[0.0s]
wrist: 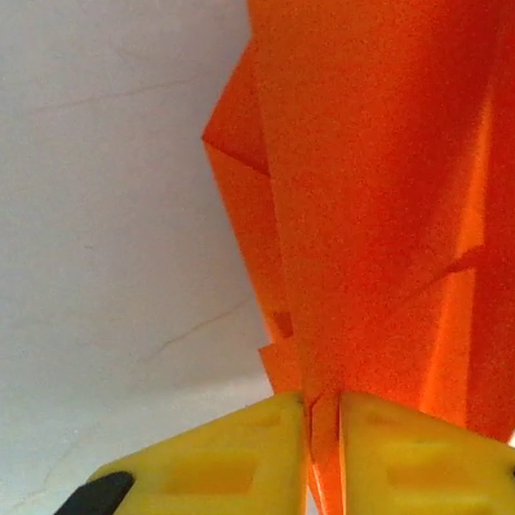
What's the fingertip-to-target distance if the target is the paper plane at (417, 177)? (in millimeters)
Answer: 48
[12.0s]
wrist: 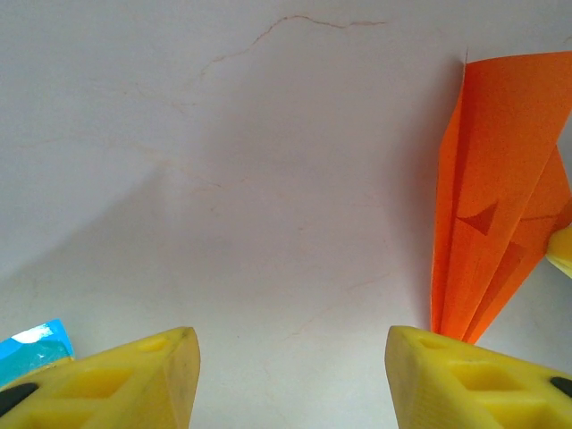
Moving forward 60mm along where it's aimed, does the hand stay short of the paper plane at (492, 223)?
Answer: Yes
